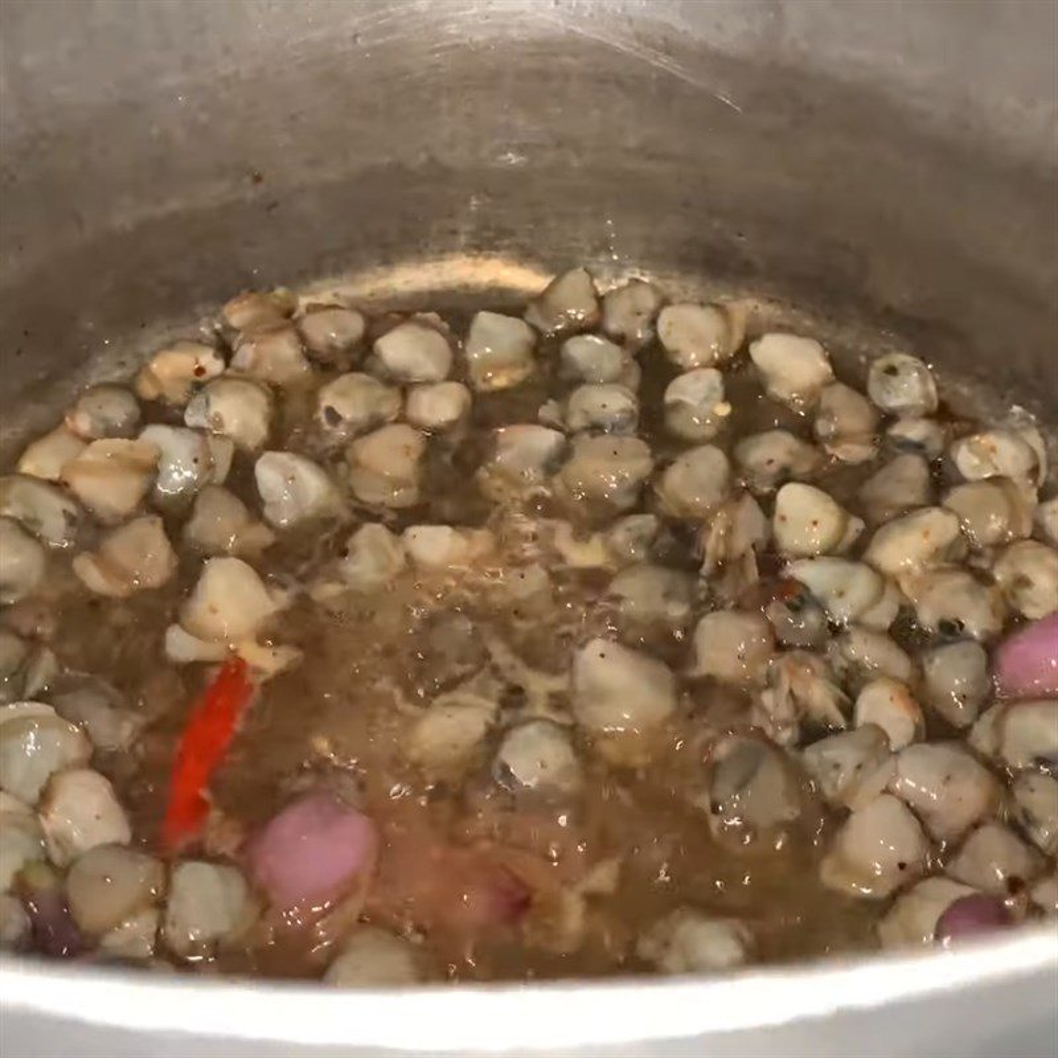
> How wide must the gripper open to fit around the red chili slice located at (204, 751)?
0.008 m
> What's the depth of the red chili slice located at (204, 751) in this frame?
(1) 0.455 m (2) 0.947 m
1
